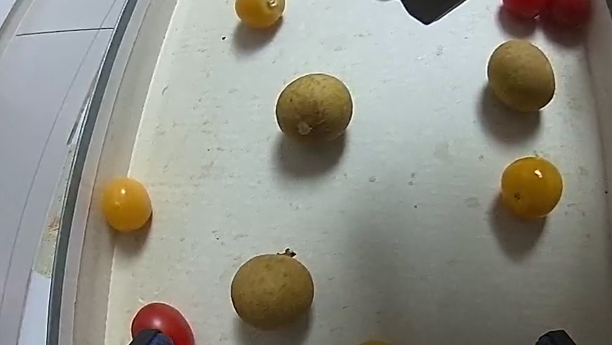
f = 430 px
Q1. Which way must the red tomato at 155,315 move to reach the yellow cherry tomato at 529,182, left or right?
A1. right

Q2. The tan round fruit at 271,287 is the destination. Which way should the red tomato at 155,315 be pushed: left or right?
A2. right

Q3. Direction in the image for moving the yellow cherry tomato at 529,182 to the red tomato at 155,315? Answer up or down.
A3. down

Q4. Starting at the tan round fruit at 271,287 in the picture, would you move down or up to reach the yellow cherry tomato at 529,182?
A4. up

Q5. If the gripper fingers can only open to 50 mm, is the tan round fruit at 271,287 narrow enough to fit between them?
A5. yes

